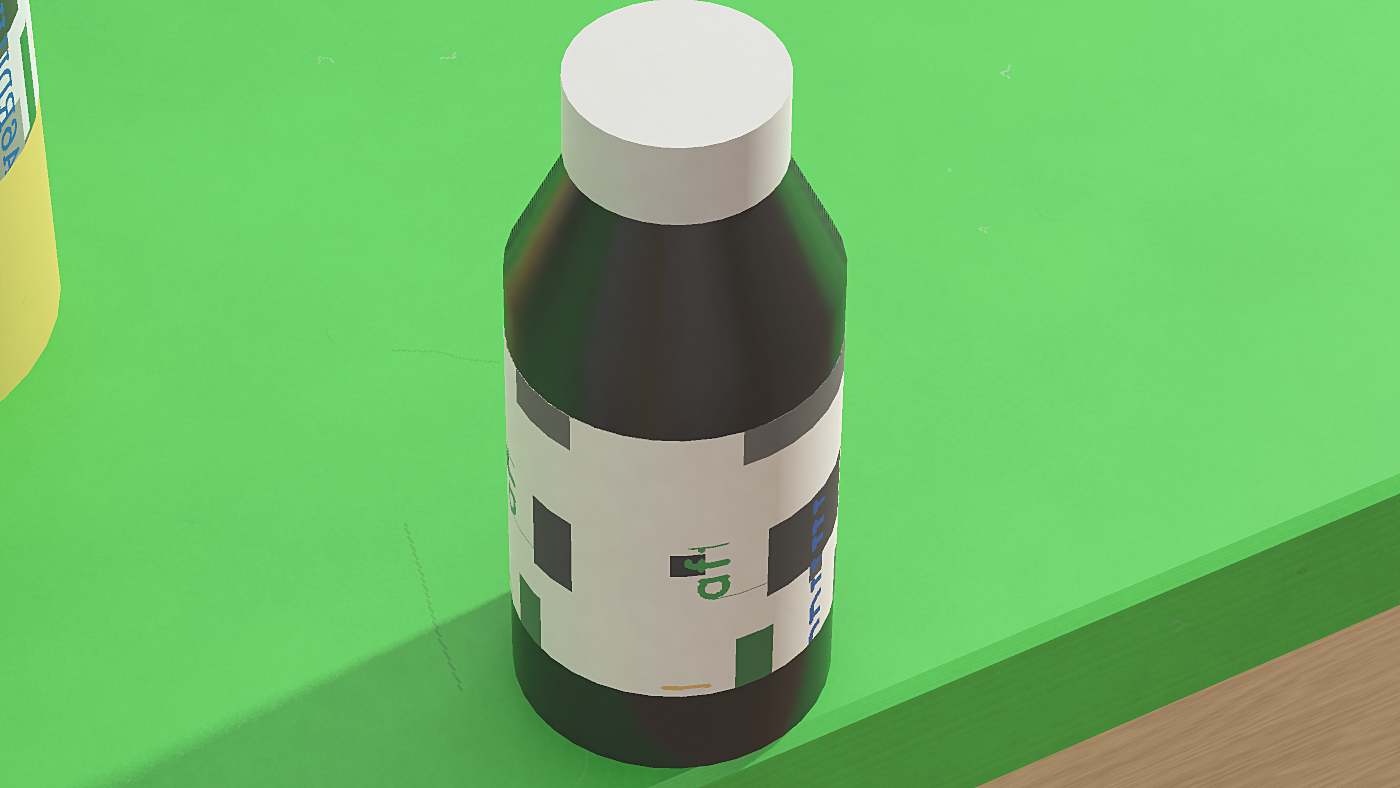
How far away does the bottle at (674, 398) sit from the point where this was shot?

615 mm from the camera.

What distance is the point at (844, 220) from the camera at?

Roughly 750 mm.

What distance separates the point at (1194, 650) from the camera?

Around 707 mm.

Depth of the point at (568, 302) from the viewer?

615 mm or so.

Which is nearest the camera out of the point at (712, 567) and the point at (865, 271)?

The point at (712, 567) is in front.

